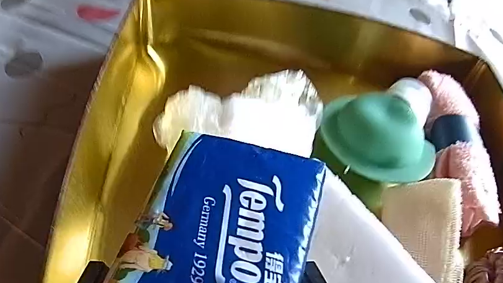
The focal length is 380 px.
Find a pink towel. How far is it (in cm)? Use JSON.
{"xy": [467, 168], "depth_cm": 18.6}
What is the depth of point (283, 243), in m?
0.103
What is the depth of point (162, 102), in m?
0.240
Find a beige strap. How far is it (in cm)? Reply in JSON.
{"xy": [426, 224], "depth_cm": 16.8}
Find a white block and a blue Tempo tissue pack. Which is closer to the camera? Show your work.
White block: pixel (371, 260), depth ≈ 14.3 cm
Blue Tempo tissue pack: pixel (221, 248), depth ≈ 10.2 cm
Compare the depths: 10.2 < 14.3
Closer: blue Tempo tissue pack
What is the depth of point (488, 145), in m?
0.231
